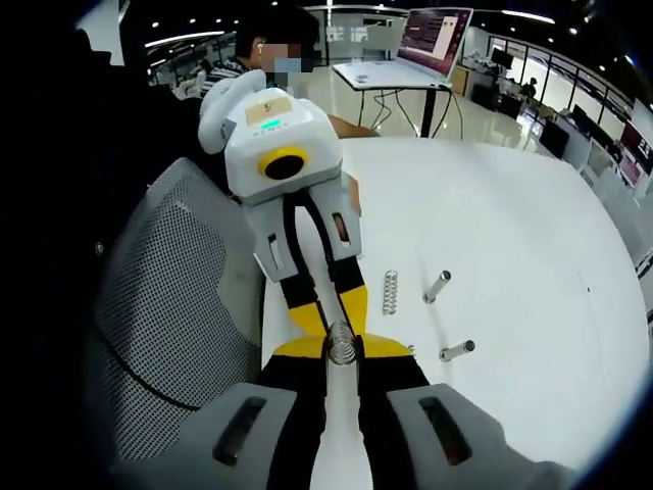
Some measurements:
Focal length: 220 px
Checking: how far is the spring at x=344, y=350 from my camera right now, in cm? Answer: It's roughly 11.3 centimeters from the lens.
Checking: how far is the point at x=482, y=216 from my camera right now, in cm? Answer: It's roughly 31.3 centimeters from the lens.
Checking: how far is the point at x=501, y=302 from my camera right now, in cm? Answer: It's roughly 21.9 centimeters from the lens.
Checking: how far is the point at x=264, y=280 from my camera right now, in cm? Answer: It's roughly 29.4 centimeters from the lens.
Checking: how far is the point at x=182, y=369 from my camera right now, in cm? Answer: It's roughly 13.4 centimeters from the lens.
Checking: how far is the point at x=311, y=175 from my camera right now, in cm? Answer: It's roughly 13.1 centimeters from the lens.
